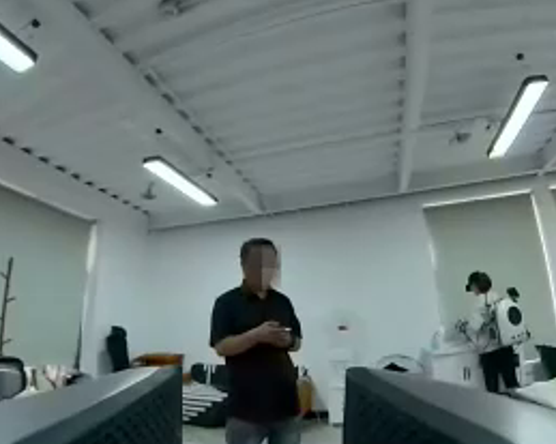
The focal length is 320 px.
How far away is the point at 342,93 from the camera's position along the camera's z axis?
7.952 ft

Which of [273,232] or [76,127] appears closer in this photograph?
[76,127]

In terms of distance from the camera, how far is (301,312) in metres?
3.919

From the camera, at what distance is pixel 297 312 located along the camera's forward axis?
3.929m

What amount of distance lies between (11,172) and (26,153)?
26.9 cm

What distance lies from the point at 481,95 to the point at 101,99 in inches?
123.81

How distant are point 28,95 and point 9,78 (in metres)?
0.224

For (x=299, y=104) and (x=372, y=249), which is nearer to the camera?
(x=299, y=104)

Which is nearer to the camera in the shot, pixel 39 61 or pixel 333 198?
pixel 39 61

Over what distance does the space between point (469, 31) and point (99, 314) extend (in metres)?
4.669

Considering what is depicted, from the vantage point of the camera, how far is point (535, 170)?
341.5 cm

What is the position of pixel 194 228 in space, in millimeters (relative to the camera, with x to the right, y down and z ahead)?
(-1223, 99, 4635)

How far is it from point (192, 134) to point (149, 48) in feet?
2.989

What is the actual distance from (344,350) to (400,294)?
93.5cm

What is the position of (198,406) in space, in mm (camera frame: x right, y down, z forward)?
(-867, 2070, 3296)

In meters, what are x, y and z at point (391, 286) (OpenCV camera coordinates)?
(1.360, 0.773, 3.752)

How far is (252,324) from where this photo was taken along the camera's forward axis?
1527 mm

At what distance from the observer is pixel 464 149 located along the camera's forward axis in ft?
10.742

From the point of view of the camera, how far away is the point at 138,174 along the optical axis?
11.583 ft

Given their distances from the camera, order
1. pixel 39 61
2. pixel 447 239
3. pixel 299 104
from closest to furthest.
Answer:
pixel 39 61 → pixel 299 104 → pixel 447 239

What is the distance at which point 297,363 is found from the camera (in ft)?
12.277

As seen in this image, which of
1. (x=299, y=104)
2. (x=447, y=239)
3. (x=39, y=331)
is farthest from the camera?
(x=447, y=239)

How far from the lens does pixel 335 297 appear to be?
387.2 cm
